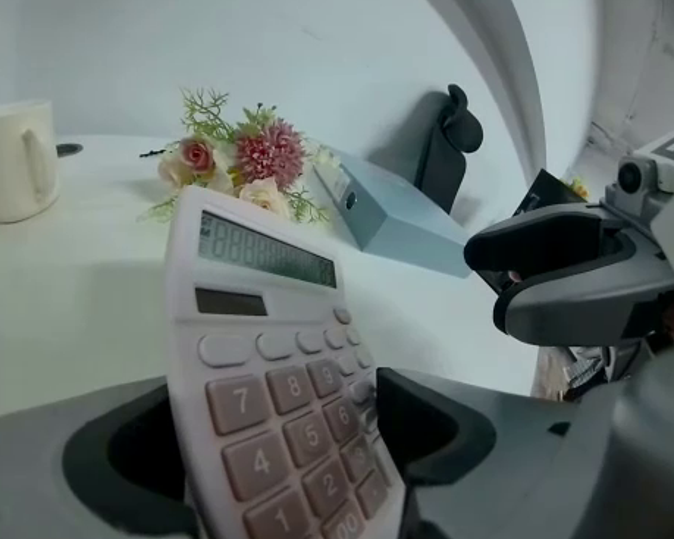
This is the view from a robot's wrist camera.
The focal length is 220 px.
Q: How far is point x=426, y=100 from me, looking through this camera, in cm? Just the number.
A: 64.5
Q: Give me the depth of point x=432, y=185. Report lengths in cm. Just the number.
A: 69.7
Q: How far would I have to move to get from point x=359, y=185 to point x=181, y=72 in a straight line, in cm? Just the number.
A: 40.3
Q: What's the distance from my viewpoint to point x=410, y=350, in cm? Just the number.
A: 19.9
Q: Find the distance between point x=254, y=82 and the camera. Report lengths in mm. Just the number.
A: 359
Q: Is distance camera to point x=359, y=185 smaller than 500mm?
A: yes
